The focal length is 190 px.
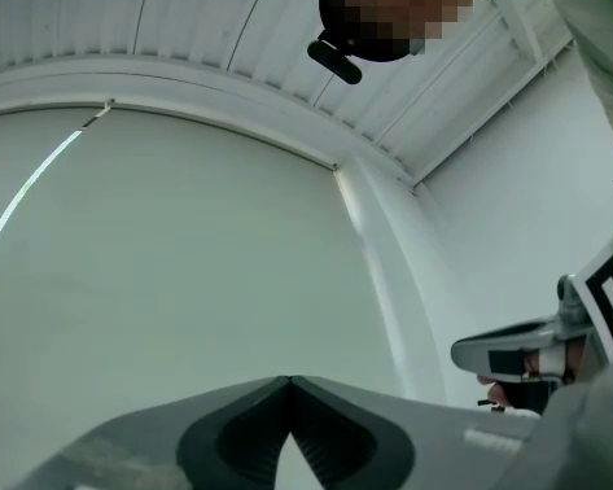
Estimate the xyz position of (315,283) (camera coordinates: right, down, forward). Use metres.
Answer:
(0.040, 0.160, 0.810)

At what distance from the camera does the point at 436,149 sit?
176.3 cm

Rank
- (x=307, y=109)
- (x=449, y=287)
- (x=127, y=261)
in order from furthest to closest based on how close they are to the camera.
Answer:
(x=307, y=109) → (x=449, y=287) → (x=127, y=261)

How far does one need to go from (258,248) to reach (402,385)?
89.9 cm

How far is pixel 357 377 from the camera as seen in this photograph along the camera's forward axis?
0.65 metres

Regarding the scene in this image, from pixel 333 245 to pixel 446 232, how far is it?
4.472 ft

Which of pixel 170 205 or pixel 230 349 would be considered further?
pixel 170 205

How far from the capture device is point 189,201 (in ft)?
2.32

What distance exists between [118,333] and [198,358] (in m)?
0.23

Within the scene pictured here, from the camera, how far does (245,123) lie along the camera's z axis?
1.23m

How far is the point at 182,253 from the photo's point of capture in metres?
0.57

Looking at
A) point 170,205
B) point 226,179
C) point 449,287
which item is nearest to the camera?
point 170,205

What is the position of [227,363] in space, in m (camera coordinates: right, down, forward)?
(-0.217, 0.328, 0.451)

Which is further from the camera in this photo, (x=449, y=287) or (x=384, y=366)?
(x=449, y=287)

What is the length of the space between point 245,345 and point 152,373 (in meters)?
0.27

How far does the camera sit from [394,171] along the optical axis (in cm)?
185.1

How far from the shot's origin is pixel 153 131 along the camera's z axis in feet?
2.76

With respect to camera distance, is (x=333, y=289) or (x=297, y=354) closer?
(x=297, y=354)

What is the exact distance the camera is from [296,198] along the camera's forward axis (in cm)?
110.4

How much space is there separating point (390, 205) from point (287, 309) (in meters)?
1.00

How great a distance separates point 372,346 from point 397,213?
34.24 inches

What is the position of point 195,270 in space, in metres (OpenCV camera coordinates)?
(-0.357, 0.074, 0.562)

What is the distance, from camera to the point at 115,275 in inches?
16.16
